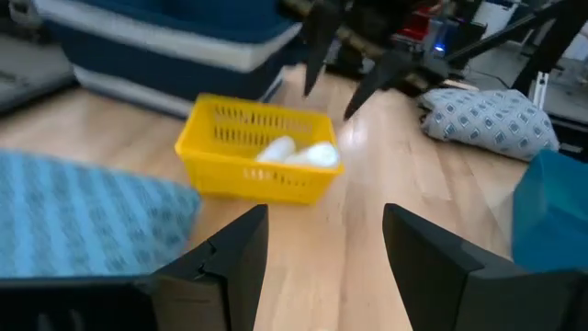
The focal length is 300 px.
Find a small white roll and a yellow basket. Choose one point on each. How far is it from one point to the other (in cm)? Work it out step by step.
Small white roll: at (319, 156), depth ~ 28.6 cm
Yellow basket: at (233, 125), depth ~ 35.6 cm
Offset in the image plane ~ 10.5 cm
Depth offset = 35.6 - 28.6 = 7.0 cm
Total distance = sqrt(offset in the image plane**2 + depth offset**2) = sqrt(10.5**2 + 7.0**2) = 12.6 cm
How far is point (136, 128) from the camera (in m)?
0.367
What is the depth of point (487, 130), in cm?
46.6
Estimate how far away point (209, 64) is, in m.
0.325
